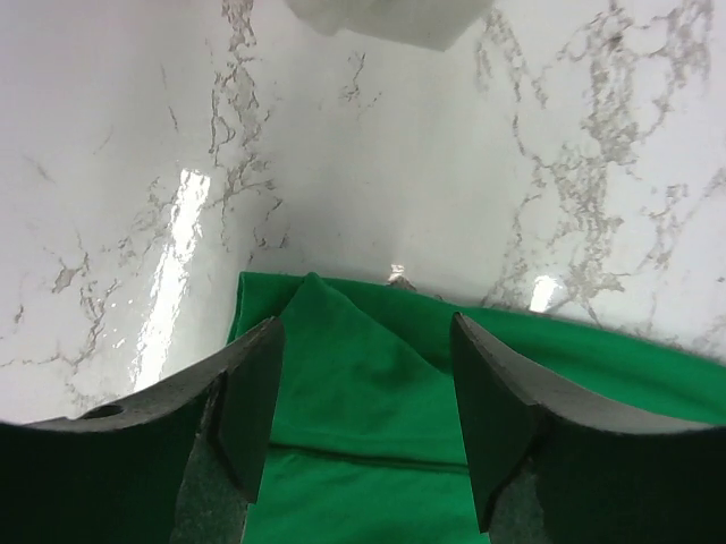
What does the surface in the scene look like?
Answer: It is a glossy, whitish surface with brownish-grey marble-like veining.
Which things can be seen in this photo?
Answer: A green cloth, two black gripper fingers, a marble-patterned surface and a pale, partly visible object at the top edge.
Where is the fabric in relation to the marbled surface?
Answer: On top of it
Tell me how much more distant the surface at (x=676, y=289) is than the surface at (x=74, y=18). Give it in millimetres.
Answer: 77
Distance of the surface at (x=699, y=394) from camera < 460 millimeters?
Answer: Yes
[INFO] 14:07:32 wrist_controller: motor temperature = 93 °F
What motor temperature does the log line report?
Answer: 93 °F
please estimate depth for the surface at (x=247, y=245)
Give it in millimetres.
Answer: 177
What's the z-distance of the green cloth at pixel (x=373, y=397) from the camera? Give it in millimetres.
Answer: 200
